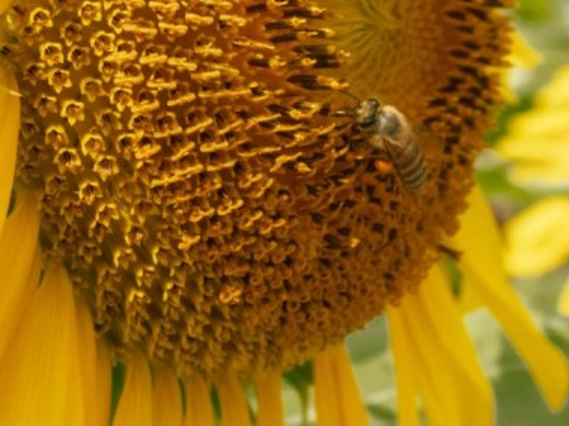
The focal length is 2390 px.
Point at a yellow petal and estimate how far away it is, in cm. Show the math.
Location: (508, 301)
Opposite edges: (465, 208), (562, 407)
Size in the image = sqrt((562 - 465)^2 + (407 - 208)^2) = 221 px
Actual size: about 3.1 cm
Depth = focal length * actual size / size in the image = 2390 * 3.1 / 221 = 33.5 cm
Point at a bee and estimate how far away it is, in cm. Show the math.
Location: (393, 140)
Opposite edges: (365, 101), (423, 187)
Size in the image = sqrt((423 - 365)^2 + (187 - 101)^2) = 104 px
Actual size: about 1.3 cm
Depth = focal length * actual size / size in the image = 2390 * 1.3 / 104 = 29.9 cm
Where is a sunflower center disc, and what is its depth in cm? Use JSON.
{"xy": [256, 9], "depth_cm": 30.0}
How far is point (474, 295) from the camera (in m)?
0.339
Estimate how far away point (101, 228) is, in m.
0.297
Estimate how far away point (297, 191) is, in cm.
30.3
